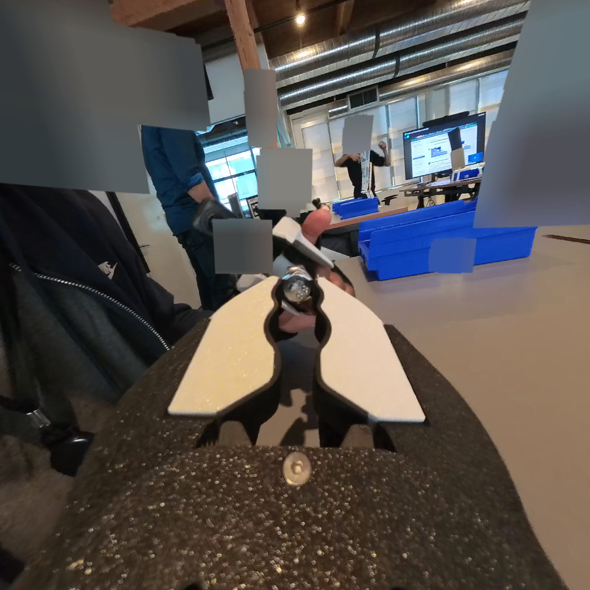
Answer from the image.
Taking depth into account, the surface at column 419, row 37 and the surface at column 295, row 428 are 555.4 cm apart.
Of the surface at column 353, row 355 and the surface at column 376, row 290, nearest the camera position is the surface at column 353, row 355.
The surface at column 394, row 440 lies at roughly 5.9 cm from the camera.
Measured point to point, the surface at column 562, row 387 and the surface at column 376, row 290 are 28.7 cm apart.
The distance from the camera to the surface at column 295, row 428 comes out to 21.7 cm.
Out of the surface at column 235, row 17 and the surface at column 562, row 387, closest to the camera is the surface at column 562, row 387.
